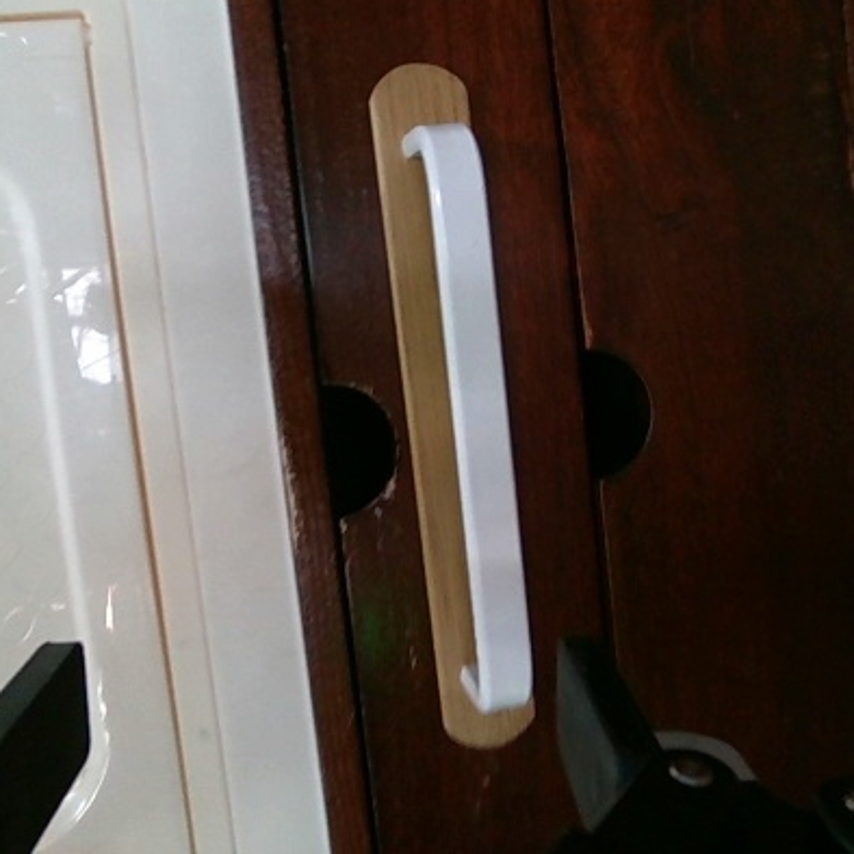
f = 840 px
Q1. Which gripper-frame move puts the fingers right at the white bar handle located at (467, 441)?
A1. It's 3.5 cm right, 1.9 cm up and 5.4 cm forward.

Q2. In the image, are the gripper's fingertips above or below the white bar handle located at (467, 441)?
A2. The gripper's fingertips appear below the white bar handle located at (467, 441) in the image.

